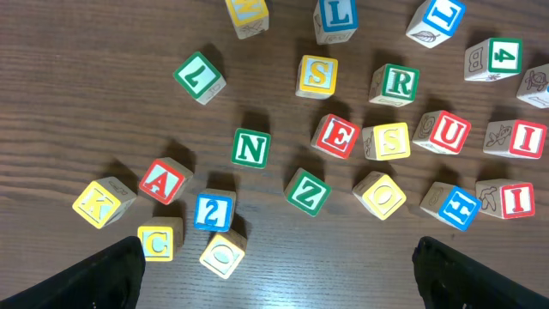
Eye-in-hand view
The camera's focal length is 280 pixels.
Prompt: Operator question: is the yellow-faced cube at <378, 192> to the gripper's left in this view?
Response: No

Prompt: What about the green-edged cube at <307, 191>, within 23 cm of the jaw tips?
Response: Yes

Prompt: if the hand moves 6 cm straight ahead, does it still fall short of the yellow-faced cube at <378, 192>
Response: Yes

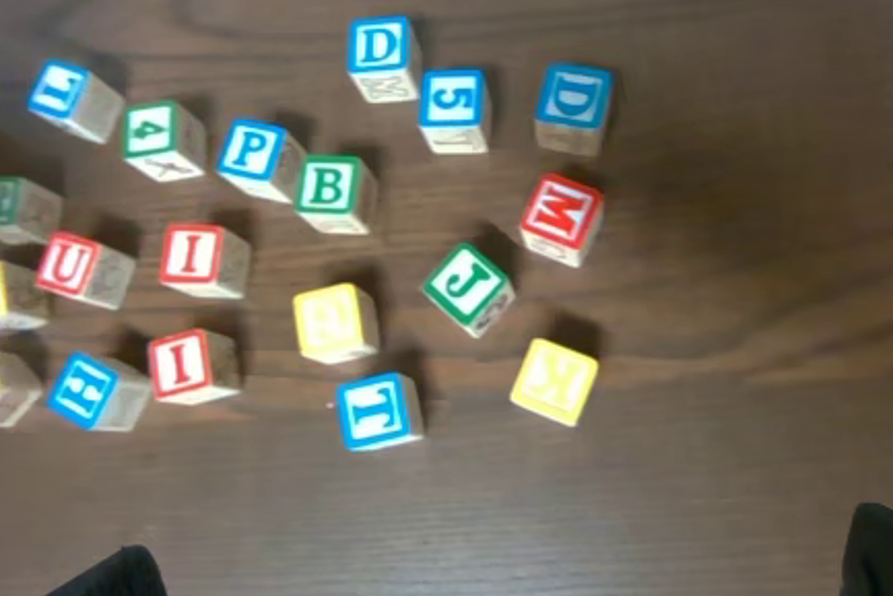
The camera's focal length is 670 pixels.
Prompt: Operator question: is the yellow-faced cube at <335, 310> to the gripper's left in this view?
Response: Yes

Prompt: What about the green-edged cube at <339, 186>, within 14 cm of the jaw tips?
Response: No

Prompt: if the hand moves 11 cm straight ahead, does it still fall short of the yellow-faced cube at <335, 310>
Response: Yes

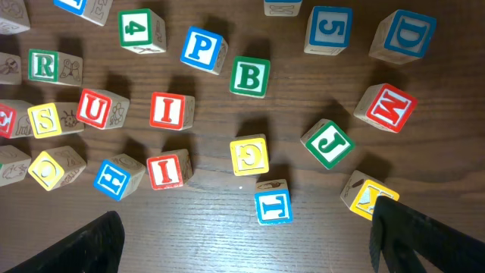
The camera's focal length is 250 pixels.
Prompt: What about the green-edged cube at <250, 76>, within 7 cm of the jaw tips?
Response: No

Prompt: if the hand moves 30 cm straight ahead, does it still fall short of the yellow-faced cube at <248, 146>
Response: No

